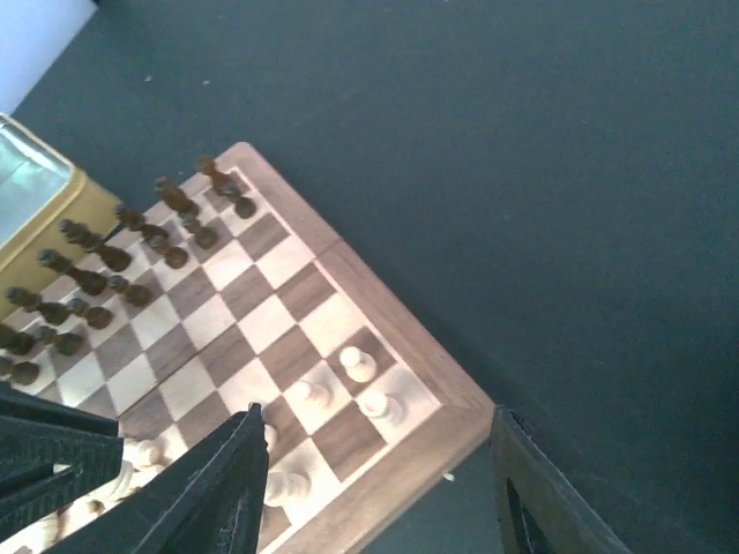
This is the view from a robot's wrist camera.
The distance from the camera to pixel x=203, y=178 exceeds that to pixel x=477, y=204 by 5.0 cm.
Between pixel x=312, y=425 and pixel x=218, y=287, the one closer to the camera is pixel x=312, y=425.
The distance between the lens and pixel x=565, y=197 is 29.2 cm.
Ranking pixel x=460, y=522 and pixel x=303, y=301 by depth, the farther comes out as pixel x=303, y=301.
